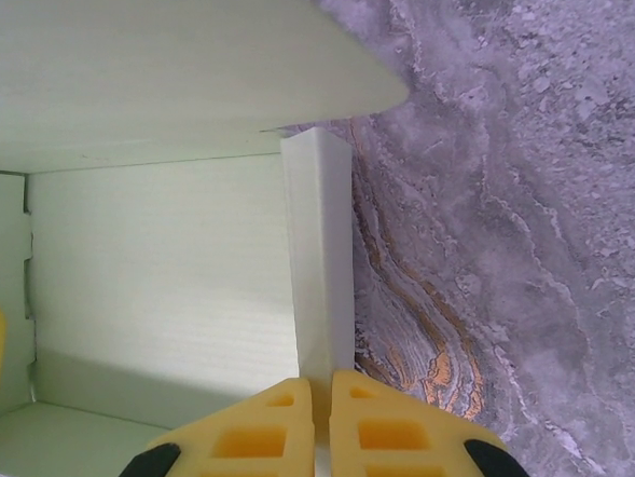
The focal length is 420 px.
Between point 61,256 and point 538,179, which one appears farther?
point 61,256

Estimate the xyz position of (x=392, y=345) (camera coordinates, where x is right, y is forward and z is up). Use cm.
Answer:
(2.3, 13.0, -3.3)

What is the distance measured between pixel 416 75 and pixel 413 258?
5.5 cm

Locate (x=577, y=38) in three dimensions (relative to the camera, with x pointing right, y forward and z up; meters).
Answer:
(0.069, 0.110, 0.053)

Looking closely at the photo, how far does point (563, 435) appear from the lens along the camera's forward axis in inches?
4.49

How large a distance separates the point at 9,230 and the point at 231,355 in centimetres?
10.8

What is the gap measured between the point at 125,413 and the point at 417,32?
0.170 m

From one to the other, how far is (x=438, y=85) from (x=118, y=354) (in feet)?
0.491

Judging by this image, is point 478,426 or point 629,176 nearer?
point 478,426

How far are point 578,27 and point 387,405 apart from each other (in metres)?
0.108

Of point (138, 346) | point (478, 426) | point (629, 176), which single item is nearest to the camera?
point (478, 426)

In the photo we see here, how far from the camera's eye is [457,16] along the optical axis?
0.393ft

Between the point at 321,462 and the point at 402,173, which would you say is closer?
the point at 321,462

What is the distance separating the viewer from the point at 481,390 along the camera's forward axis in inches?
4.76

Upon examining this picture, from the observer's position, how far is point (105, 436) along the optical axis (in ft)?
0.491

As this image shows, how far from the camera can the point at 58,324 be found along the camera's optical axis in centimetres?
17.4

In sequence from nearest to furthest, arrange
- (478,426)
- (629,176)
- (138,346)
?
(478,426)
(629,176)
(138,346)

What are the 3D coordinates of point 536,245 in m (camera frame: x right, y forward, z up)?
(0.060, 0.115, -0.002)

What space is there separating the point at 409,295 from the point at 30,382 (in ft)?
0.542

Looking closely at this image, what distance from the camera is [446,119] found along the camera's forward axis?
12.2 cm

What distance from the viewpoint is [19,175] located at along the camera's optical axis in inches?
6.68

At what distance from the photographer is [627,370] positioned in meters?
0.108

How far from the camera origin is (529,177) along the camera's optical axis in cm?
11.5
